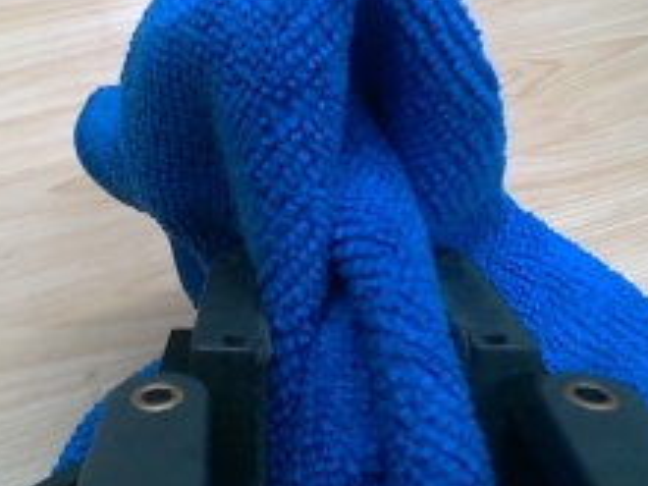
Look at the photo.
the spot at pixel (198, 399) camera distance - 68 mm.
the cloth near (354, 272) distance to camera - 89 mm.
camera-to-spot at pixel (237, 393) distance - 74 mm.
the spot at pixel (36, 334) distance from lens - 191 mm.
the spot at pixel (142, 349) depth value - 194 mm.
